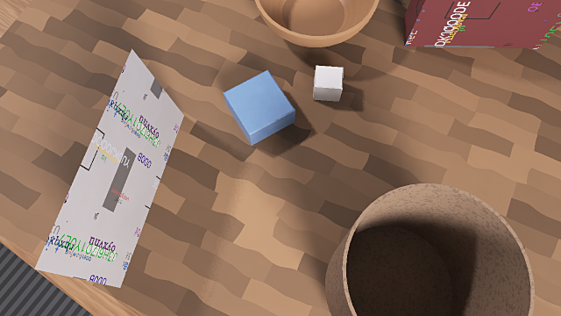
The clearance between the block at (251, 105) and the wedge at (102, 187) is 4 cm.
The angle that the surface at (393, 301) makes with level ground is 0 deg.
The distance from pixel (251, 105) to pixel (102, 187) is 12 cm.
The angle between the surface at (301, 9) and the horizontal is 0 deg.
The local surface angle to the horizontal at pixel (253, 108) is 0 deg.
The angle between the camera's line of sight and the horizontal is 70 deg.
